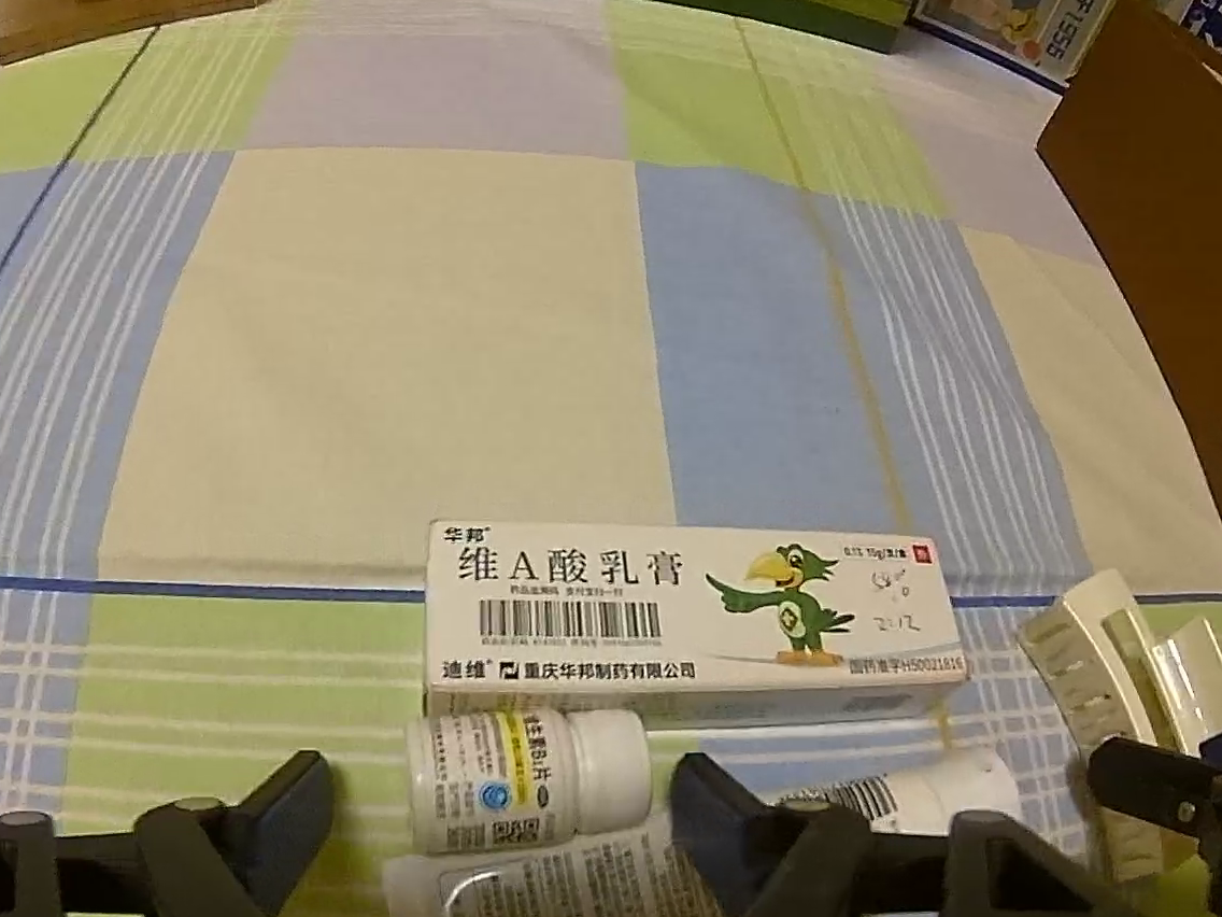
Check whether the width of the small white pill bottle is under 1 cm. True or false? False.
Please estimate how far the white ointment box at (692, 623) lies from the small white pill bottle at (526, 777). 4.8 cm.
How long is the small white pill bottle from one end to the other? 4.7 cm.
